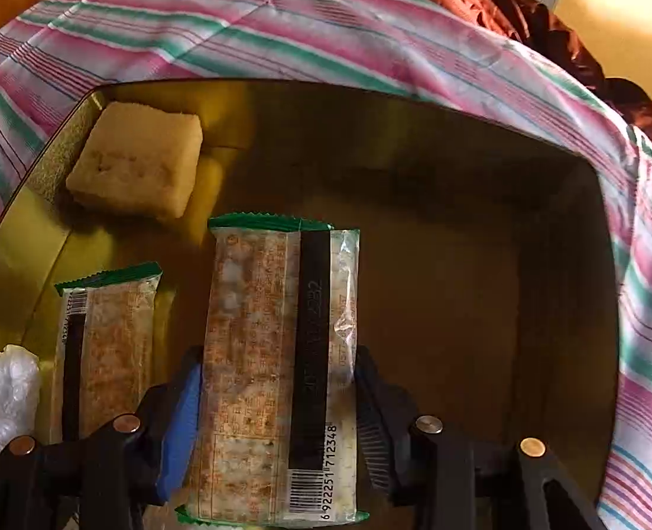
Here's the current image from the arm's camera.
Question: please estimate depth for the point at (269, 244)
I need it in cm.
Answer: 11.3 cm

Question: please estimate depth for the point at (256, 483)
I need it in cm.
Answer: 9.0 cm

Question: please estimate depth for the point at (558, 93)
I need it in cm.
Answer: 21.9 cm

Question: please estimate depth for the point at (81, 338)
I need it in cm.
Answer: 13.0 cm

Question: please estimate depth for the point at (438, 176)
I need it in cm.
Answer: 17.8 cm

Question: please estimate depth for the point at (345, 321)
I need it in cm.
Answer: 10.6 cm

